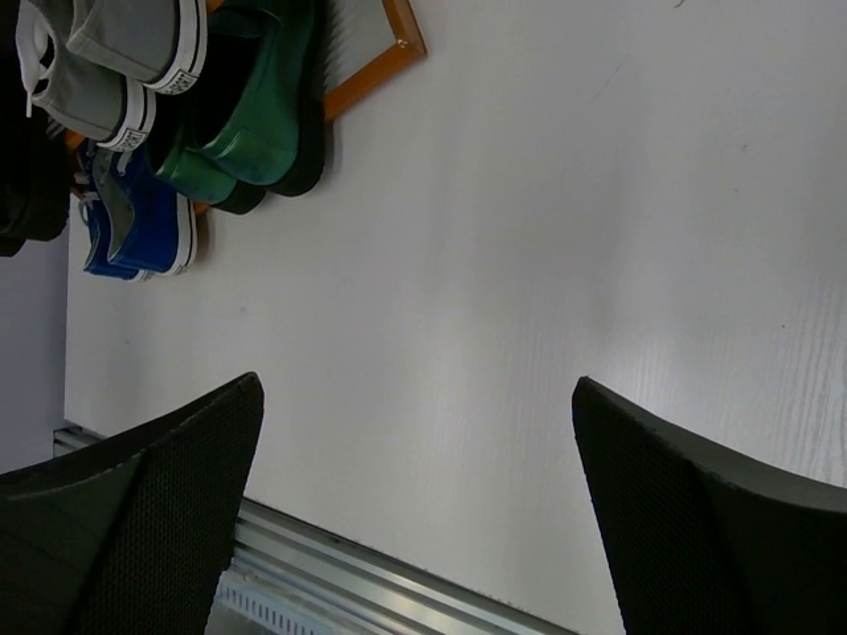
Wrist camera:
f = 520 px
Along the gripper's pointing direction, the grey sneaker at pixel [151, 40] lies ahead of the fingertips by 0.28 metres.
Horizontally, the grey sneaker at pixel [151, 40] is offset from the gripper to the left.
